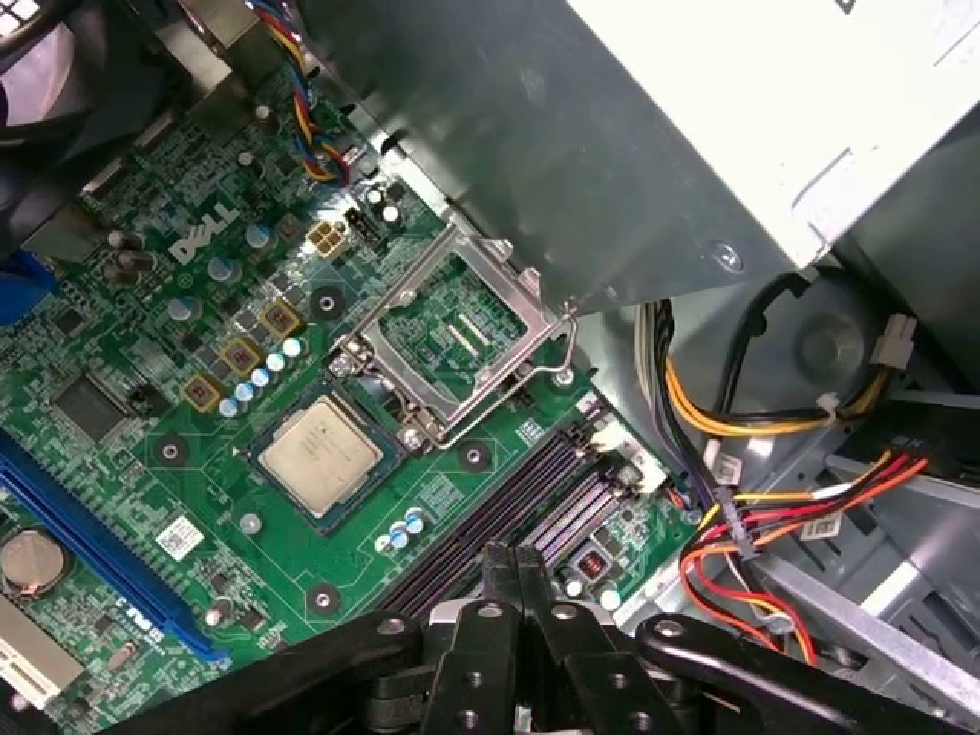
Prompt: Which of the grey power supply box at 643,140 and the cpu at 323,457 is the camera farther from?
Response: The cpu.

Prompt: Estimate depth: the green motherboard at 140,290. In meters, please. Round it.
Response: Approximately 0.21 m.

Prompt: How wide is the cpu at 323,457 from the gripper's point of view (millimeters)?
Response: Approximately 34 mm.

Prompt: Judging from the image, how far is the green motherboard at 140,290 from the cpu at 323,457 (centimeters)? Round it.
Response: Approximately 8 cm.

